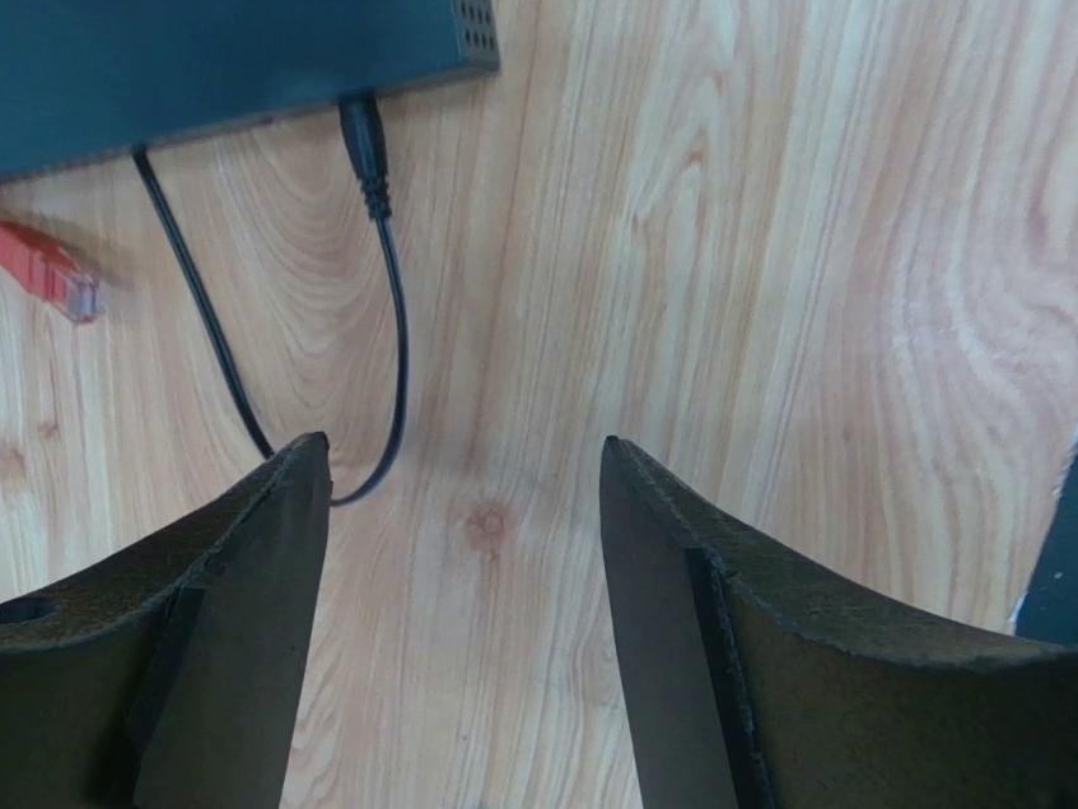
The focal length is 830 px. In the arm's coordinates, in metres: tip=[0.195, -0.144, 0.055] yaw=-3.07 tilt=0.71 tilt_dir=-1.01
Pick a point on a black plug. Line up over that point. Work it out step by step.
Black plug: at (365, 136)
Where the gripper would land: (543, 390)
Error right in the picture ≈ -0.035 m
Error up in the picture ≈ 0.057 m
Picture right, in the arm's axes = (cos(yaw), sin(yaw)) = (cos(-3.07), sin(-3.07)) = (-0.997, -0.072)
Picture up, in the arm's axes = (-sin(yaw), cos(yaw)) = (0.072, -0.997)
Move = error right * picture right + error up * picture up = -0.035 * (-0.997, -0.072) + 0.057 * (0.072, -0.997) = (0.039, -0.054) m
Goal = tip + move = (0.195, -0.144) + (0.039, -0.054) = (0.234, -0.198) m
Length of the move = sqrt(0.039^2 + (-0.054)^2) = 0.067 m
Already lined up (within 0.02 m)? 0.067 >= 0.02, so no
